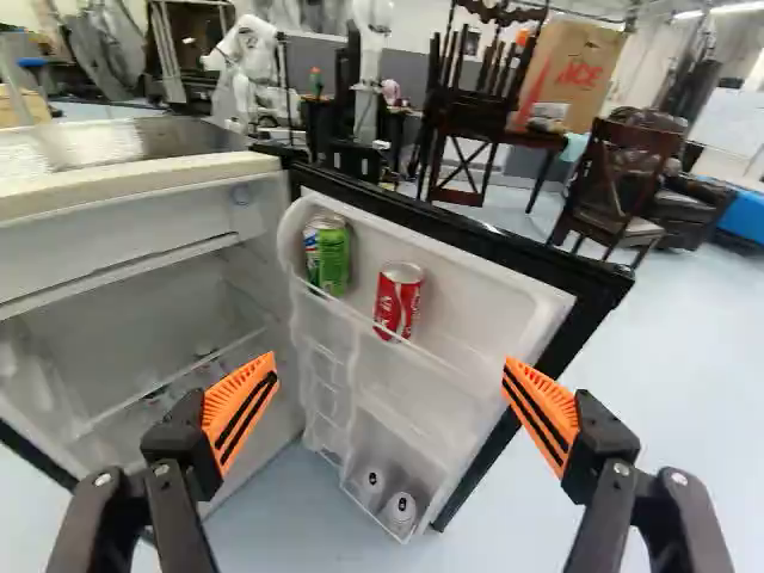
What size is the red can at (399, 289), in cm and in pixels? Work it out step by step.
Real size: about 8.9 cm
Edges: (393, 330), (403, 263)
Size in pixels = sqrt((403 - 393)^2 + (330 - 263)^2) = 68 px
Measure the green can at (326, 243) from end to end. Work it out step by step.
Real size: about 11.5 cm
Edges: (326, 214), (326, 291)
Size in pixels = 291 - 214 = 77 px
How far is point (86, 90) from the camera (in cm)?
511.7
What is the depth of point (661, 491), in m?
0.098
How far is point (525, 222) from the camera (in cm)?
266.0
